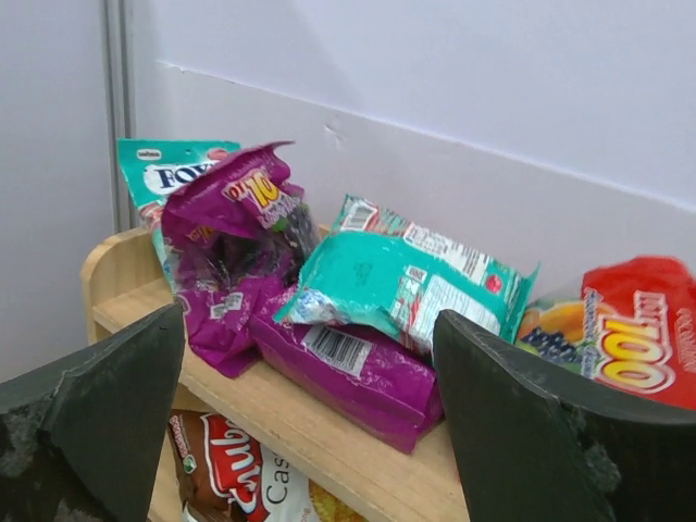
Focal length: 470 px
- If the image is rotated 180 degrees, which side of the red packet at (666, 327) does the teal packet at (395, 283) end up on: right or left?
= right
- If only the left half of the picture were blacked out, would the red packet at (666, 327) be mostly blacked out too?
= no
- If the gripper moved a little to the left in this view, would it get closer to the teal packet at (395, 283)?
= no
